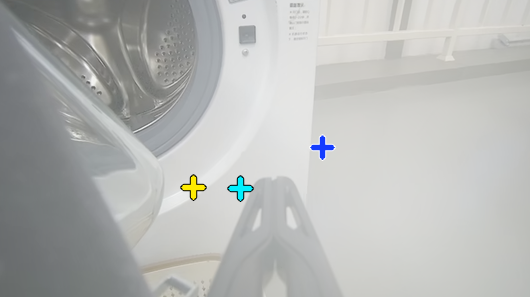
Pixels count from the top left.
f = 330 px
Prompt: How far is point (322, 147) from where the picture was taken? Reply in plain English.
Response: Its depth is about 104.2 cm.

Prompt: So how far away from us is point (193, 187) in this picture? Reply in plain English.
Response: Roughly 48.8 cm from the viewpoint.

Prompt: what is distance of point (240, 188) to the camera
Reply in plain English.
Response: Somewhere near 50.8 cm.

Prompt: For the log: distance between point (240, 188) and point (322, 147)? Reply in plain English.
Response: Roughly 58.0 cm.

